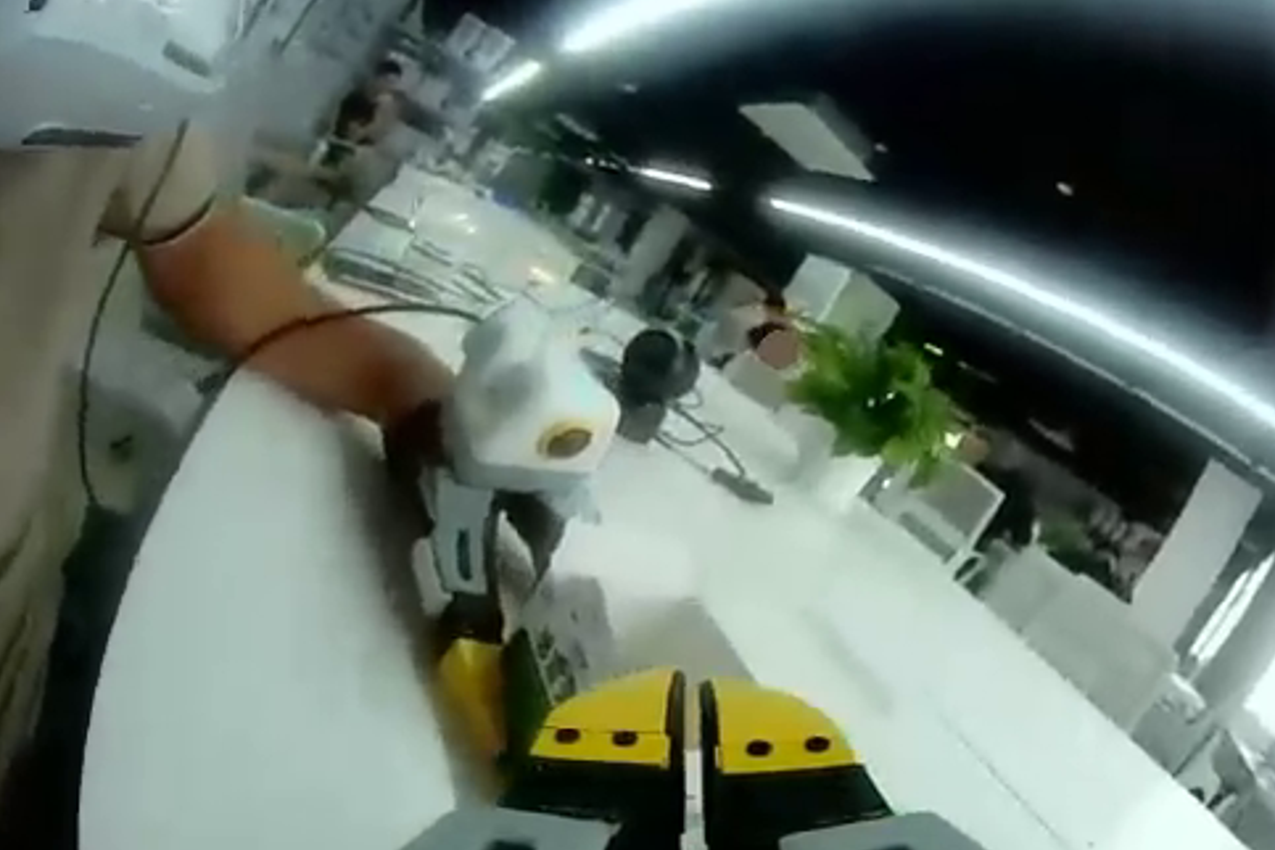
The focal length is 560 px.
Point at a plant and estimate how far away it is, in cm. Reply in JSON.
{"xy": [872, 389], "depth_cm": 88.6}
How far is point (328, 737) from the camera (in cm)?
13.5
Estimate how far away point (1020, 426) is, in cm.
414.6
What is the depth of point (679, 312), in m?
5.284
